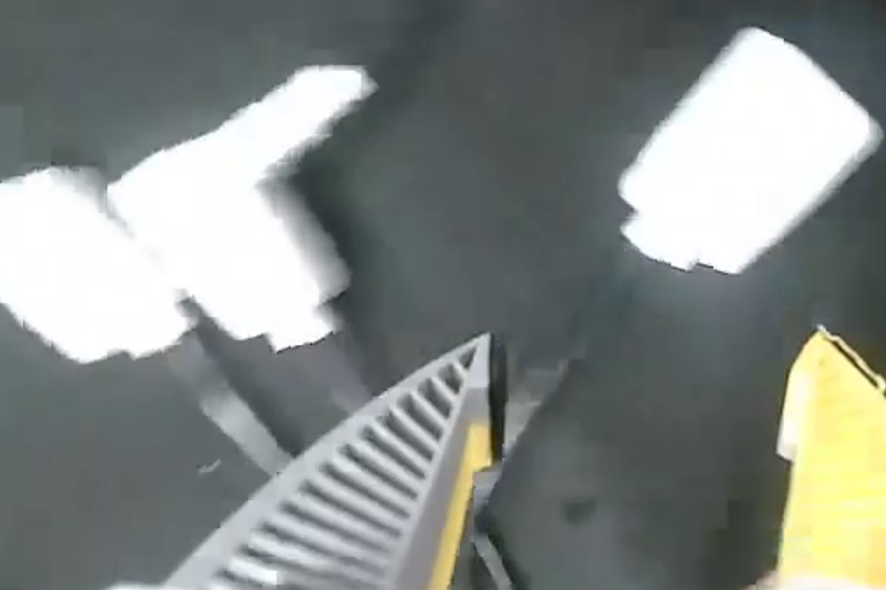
Based on the photo, the length of the white socket is estimated at 6.2 cm.
The true width of the white socket is 4.2 cm.
The white socket appears at a camera distance of 19.4 cm.
The plug lies at roughly 19.9 cm from the camera.
